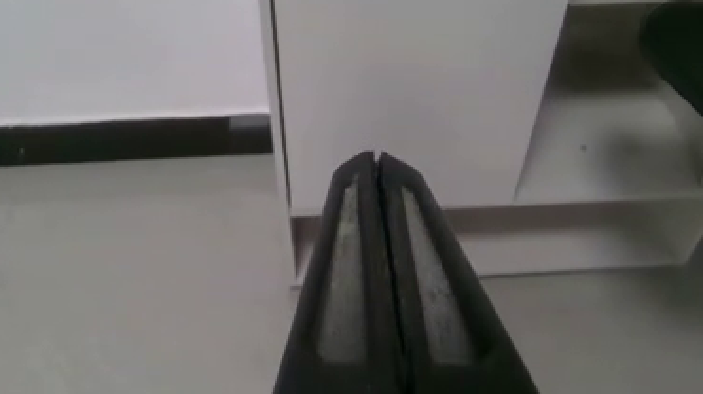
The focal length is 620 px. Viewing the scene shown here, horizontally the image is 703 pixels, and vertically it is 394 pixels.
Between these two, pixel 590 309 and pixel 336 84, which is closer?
pixel 336 84

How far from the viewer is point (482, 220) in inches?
25.47

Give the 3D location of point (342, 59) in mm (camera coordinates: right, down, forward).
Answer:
(-8, -96, 432)

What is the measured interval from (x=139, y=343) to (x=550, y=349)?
0.395 meters

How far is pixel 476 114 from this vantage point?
477 mm

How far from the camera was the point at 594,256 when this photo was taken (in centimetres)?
66.3

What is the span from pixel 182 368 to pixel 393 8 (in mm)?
373

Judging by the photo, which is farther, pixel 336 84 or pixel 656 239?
pixel 656 239

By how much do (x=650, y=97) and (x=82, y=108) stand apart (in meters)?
0.614

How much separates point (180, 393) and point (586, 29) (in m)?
0.570

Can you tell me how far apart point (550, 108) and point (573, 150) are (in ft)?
0.198

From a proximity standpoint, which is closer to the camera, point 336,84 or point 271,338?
point 336,84

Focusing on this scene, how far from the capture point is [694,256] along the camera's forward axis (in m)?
0.670

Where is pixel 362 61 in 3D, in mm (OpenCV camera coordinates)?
(7, -96, 435)

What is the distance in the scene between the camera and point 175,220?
2.204ft

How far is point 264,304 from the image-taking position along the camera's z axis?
61.0cm

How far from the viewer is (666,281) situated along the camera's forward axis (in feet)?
2.134

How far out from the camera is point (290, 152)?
48.7 cm

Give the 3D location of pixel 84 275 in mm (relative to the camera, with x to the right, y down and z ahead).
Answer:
(-279, 82, 623)

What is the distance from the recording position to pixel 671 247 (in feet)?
2.196

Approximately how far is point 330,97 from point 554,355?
1.100 ft
